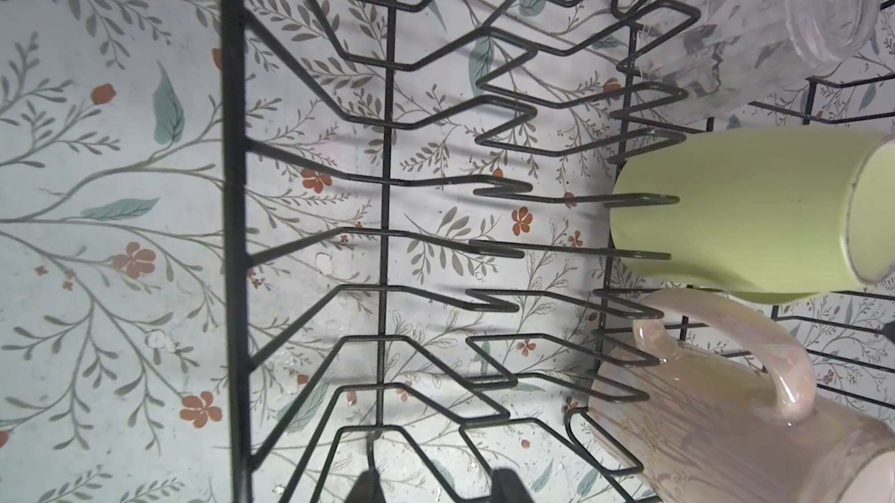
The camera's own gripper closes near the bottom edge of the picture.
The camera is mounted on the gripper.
1. Wrist camera view: which way, up or down, to aim the gripper at the yellow-green mug near (x=791, y=218)?
up
2. Please estimate the fingertips' distance from the tall pale pink cup near (x=779, y=470). Give it in centimeters. Number only.
16.1
3. How far off is the yellow-green mug near (x=791, y=218) from whoever took this picture in centimeters? Number only.
16.0
4. Side offset from my fingertips to the yellow-green mug near (x=791, y=218) in centimeters? Number only. Use signs: + is left.
-14.8
